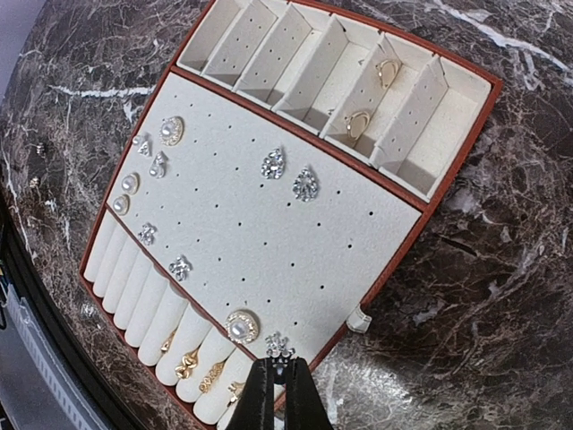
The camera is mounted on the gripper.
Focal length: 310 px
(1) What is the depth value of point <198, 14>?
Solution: 17.7 centimetres.
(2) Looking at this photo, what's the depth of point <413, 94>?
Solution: 10.1 centimetres.
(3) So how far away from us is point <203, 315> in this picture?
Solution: 13.5 centimetres.
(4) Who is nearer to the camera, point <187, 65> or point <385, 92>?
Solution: Point <385, 92>.
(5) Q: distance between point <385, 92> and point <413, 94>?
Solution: 2.2 centimetres.
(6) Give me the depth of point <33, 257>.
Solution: 26.4 centimetres.
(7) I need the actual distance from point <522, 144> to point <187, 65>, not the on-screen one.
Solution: 17.1 centimetres.
